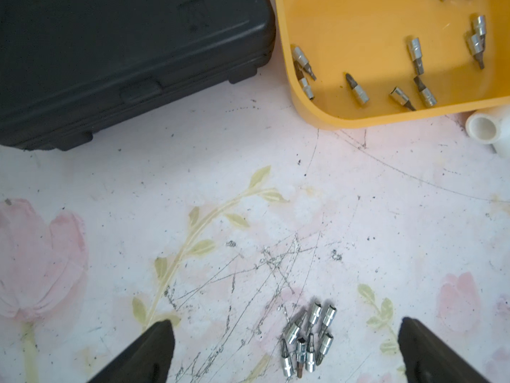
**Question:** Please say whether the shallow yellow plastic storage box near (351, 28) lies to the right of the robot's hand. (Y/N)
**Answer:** Y.

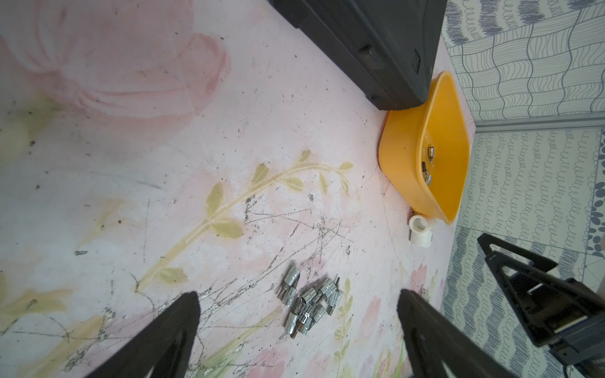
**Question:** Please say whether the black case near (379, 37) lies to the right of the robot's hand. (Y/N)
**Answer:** Y.

